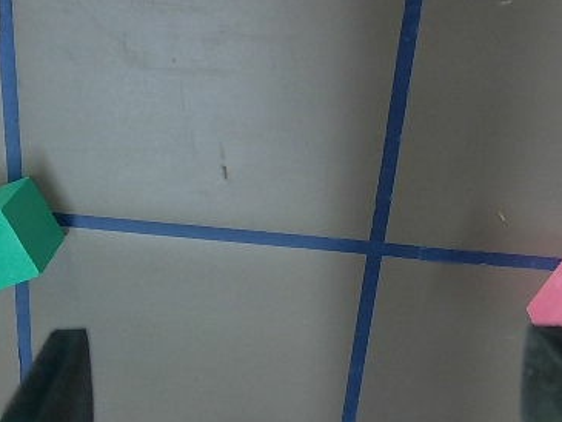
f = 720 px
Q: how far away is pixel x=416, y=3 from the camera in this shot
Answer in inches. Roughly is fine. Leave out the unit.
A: 16
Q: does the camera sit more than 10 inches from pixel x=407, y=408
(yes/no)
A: Yes
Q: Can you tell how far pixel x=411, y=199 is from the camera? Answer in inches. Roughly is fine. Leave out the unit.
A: 18
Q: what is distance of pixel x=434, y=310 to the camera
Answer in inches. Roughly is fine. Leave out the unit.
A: 20
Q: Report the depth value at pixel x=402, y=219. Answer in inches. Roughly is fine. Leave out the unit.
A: 18
